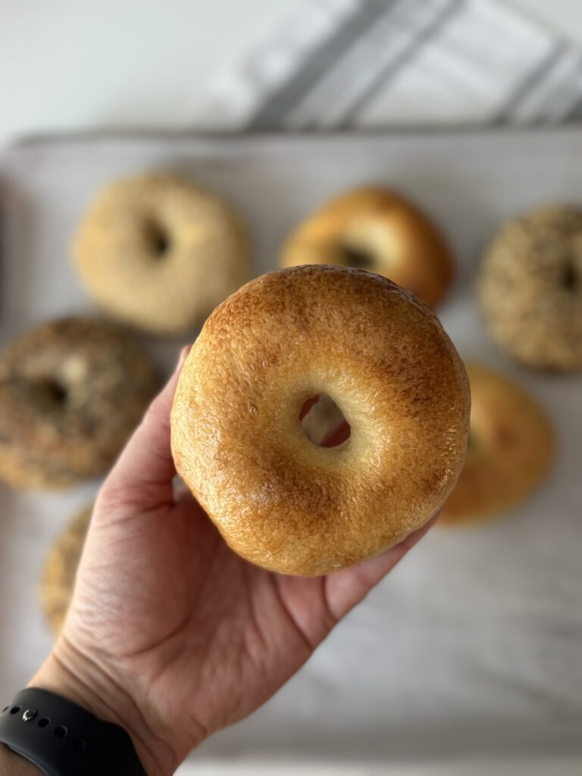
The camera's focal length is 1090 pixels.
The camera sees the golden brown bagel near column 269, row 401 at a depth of 37.4 centimeters.
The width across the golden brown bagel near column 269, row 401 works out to 10.1 centimeters.
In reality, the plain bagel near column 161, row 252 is 9.6 centimeters wide.
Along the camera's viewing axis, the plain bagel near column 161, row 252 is 62.0 centimeters out.
